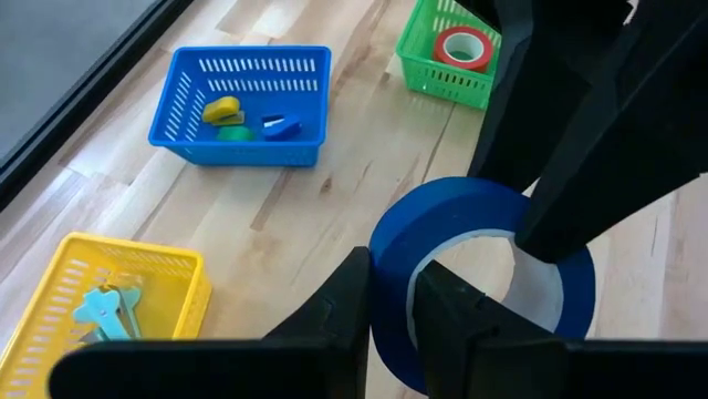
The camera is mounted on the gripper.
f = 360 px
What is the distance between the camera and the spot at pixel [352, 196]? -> 0.380m
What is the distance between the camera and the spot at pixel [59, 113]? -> 0.394m
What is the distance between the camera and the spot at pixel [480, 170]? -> 0.136m
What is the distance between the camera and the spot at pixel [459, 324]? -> 0.064m
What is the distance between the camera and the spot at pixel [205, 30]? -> 0.470m
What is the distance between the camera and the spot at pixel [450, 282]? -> 0.082m
